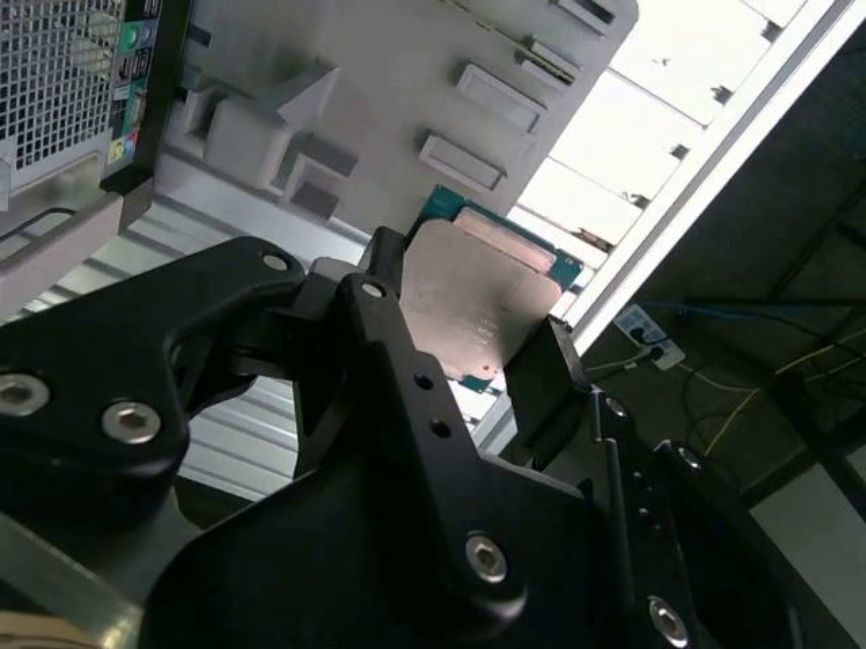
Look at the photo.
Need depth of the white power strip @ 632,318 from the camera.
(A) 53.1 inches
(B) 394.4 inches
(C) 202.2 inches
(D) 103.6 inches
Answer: (A) 53.1 inches
